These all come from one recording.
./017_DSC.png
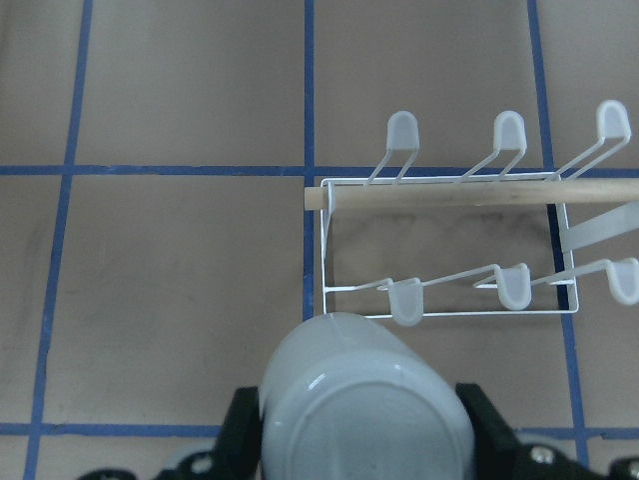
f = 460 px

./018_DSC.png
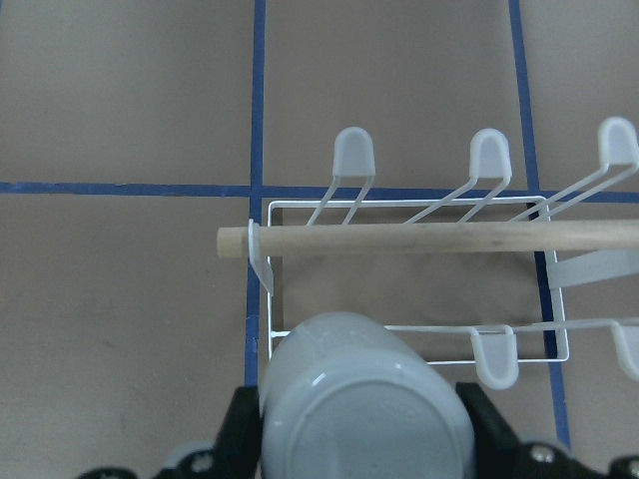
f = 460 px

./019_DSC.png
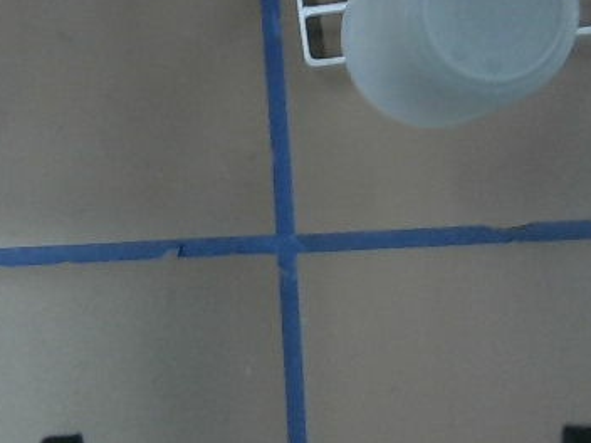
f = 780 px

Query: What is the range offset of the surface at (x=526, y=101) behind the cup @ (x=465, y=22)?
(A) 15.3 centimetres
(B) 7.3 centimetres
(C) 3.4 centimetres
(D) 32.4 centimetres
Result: A
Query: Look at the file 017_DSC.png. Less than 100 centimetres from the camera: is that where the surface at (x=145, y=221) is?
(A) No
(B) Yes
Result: B
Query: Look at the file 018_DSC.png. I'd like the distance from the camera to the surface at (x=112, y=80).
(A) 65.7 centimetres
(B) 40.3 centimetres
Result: B
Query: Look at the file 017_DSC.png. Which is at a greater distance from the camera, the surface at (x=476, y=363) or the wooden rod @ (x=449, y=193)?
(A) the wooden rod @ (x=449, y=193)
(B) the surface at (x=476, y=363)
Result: B
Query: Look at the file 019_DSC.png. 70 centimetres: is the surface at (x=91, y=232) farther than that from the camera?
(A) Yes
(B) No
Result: B
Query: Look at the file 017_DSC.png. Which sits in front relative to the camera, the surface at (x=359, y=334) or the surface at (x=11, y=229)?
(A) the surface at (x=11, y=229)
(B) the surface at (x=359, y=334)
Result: B
